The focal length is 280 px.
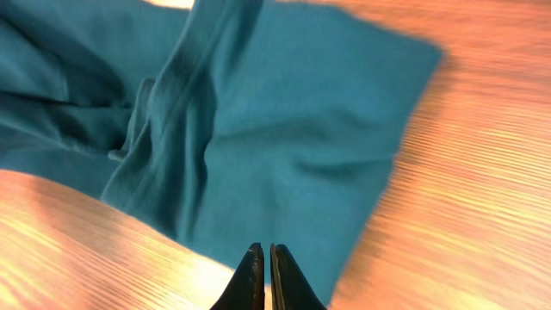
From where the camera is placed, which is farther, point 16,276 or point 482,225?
point 16,276

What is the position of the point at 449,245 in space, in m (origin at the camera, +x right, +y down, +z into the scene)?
(0.115, 0.060, 0.180)

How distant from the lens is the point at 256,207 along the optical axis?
0.674ft

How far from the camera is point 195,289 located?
0.857 feet

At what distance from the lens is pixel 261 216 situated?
205mm

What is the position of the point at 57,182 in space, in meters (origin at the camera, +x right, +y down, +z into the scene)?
(-0.248, 0.033, 0.318)

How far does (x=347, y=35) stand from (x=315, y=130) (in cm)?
6.5

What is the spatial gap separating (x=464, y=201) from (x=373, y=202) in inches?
2.15

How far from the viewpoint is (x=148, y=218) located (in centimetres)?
20.8

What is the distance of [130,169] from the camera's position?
20.5cm

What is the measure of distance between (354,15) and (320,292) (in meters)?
0.198

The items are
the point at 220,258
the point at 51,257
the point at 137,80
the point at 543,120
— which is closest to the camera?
the point at 543,120

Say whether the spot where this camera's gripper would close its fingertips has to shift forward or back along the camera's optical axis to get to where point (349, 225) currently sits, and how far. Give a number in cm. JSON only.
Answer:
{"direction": "forward", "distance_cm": 9.8}

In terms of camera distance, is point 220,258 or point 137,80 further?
point 137,80

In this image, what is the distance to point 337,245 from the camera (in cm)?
19.7

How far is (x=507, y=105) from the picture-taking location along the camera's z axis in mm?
161

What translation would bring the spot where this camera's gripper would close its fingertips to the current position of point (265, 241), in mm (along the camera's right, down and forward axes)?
(-5, 29, 110)

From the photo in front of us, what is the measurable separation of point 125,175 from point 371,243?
0.185 meters

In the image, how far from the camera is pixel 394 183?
188 mm

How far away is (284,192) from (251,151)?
0.038 m

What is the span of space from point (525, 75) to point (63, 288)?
1.588ft

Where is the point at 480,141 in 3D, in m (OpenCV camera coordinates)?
(0.126, -0.008, 0.167)

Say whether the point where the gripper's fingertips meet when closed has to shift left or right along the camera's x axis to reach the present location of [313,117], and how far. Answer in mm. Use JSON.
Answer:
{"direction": "right", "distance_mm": 29}

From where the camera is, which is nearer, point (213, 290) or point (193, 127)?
point (193, 127)

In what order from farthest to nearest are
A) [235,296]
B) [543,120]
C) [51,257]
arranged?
[51,257], [543,120], [235,296]

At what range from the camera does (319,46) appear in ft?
0.616

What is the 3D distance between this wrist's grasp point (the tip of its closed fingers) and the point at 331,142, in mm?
109
